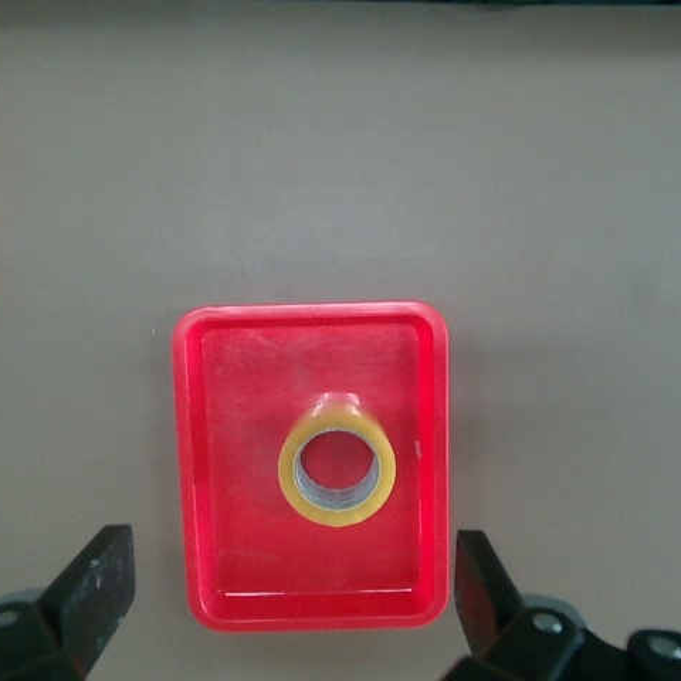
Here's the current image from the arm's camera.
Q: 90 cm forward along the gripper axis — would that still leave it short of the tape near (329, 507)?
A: no
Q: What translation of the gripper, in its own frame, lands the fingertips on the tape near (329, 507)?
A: right by 0.9 cm; down by 14.2 cm; forward by 35.4 cm
